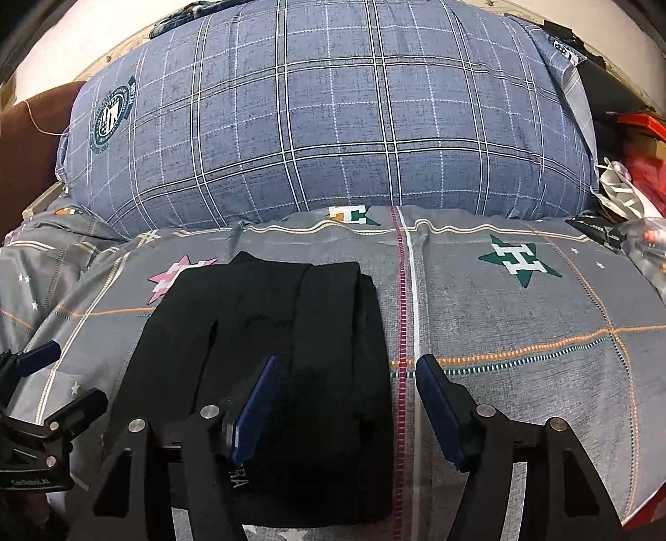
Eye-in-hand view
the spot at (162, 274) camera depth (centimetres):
30
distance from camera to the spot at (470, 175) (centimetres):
37
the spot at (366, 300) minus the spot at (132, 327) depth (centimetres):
-3
